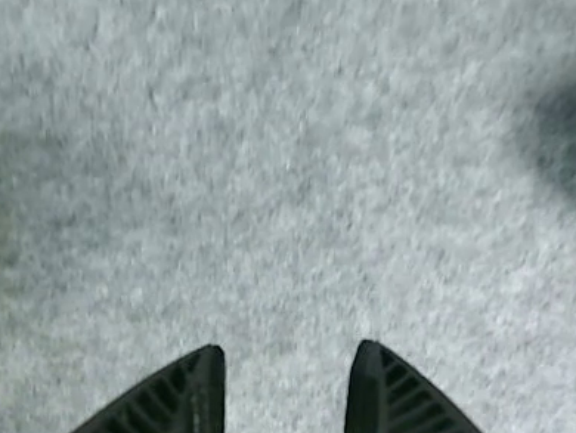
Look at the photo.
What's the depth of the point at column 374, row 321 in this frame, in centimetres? 21.9
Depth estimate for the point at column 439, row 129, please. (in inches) 8.4
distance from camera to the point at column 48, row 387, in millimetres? 218
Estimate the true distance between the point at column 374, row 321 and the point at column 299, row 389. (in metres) 0.034
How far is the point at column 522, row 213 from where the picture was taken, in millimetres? 216
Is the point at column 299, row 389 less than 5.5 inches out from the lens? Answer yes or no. no
